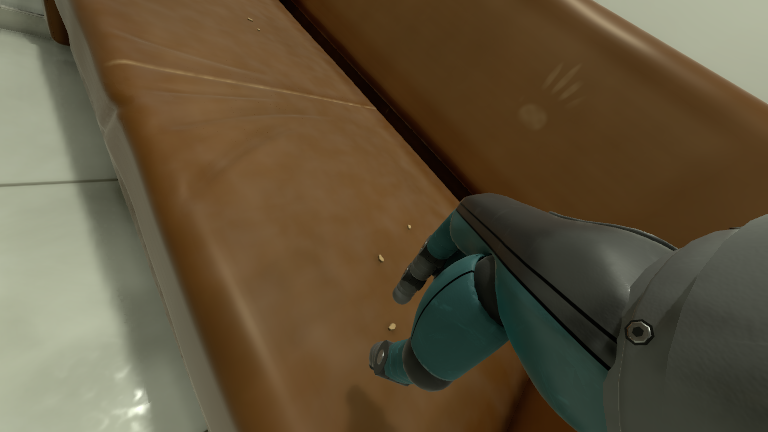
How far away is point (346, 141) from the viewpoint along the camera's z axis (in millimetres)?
542

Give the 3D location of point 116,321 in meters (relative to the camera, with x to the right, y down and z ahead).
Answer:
(-0.491, 0.194, 0.500)

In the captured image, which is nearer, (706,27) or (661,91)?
(661,91)

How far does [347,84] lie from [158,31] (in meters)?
0.413

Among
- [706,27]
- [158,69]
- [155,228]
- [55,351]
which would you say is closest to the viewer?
[155,228]

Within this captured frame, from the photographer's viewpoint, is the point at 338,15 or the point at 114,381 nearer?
the point at 114,381

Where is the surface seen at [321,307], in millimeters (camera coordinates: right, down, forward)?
(-65, 95, 283)

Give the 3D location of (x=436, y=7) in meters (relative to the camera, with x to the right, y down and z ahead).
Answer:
(0.126, -0.500, 0.652)

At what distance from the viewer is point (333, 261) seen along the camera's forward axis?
332mm

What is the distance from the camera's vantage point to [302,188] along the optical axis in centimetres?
38.9

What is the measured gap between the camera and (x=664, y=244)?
0.203 ft

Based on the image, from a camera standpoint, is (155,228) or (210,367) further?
(155,228)

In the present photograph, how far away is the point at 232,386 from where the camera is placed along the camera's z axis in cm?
21.6

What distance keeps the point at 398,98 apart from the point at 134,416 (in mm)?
821

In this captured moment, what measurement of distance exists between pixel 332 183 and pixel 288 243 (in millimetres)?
148

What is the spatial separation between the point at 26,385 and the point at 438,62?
94.2 centimetres

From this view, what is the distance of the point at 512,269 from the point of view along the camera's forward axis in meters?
0.071

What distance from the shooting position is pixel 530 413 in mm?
311

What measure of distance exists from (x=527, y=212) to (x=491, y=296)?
0.105ft

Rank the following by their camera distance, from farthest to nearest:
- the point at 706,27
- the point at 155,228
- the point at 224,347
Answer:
the point at 706,27, the point at 155,228, the point at 224,347

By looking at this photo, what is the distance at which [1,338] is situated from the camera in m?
0.420

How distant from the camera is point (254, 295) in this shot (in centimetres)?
25.6

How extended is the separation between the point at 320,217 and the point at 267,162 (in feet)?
0.370
